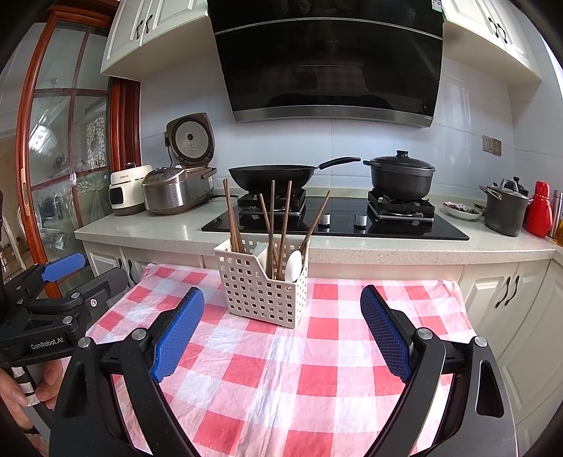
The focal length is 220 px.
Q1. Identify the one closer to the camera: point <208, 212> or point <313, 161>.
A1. point <208, 212>

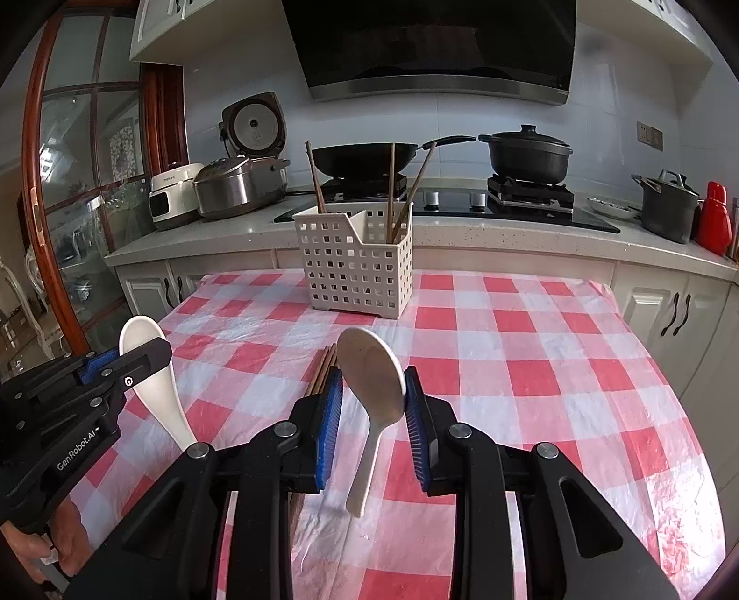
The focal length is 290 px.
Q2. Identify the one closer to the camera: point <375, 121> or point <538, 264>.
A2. point <538, 264>

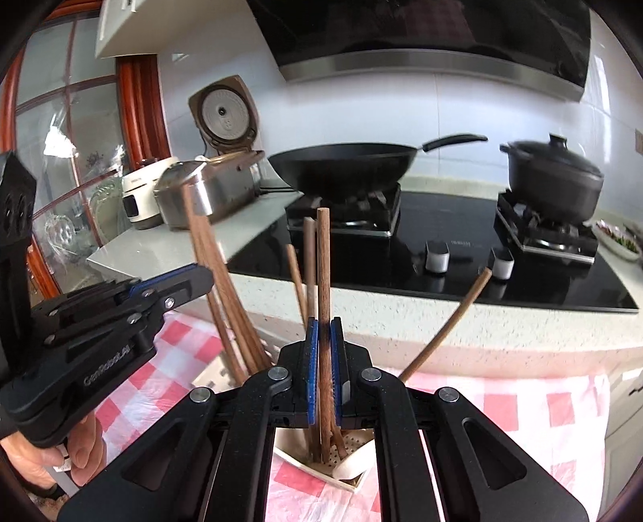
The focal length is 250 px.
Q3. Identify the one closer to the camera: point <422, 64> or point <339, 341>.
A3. point <339, 341>

